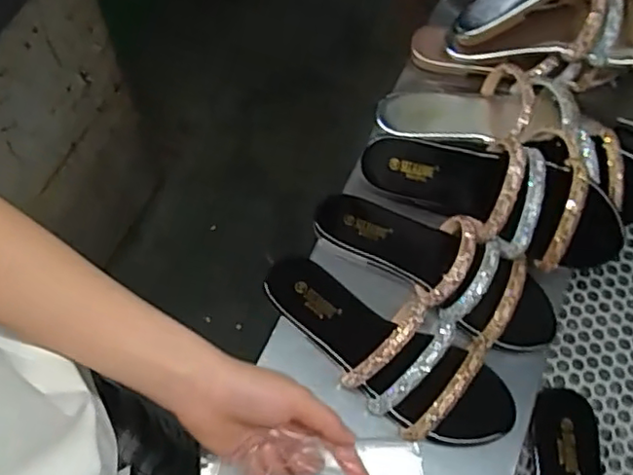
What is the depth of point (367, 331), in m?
0.506
